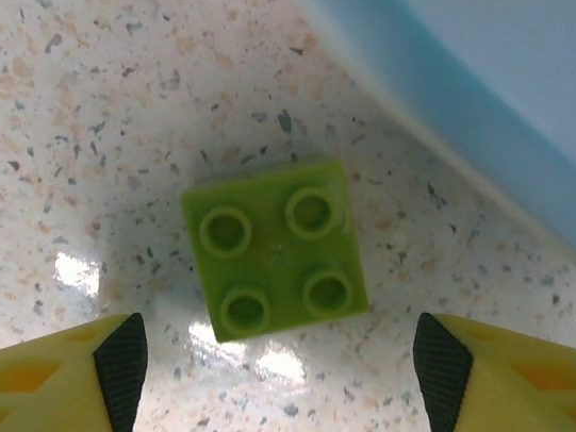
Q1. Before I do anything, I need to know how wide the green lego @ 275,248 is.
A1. Approx. 3.1 cm.

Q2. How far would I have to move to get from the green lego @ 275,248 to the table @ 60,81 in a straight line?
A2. Approx. 6.1 cm.

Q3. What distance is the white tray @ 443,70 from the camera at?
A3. Approx. 9.2 cm.

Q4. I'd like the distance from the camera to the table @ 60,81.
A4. Approx. 9.3 cm.

